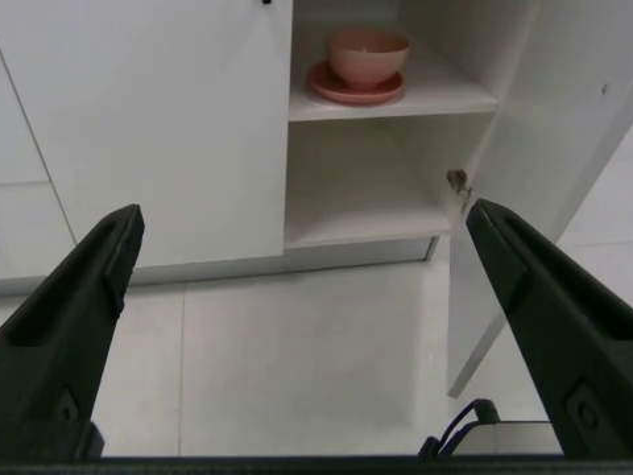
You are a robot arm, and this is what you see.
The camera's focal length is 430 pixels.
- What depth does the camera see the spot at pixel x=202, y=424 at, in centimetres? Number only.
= 68.8
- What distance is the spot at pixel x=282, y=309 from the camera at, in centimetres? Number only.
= 86.0
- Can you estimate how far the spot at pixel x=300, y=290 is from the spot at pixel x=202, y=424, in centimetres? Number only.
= 32.0
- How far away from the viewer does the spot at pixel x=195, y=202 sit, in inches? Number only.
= 28.6
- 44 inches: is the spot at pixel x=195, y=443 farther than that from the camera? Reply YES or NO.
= NO
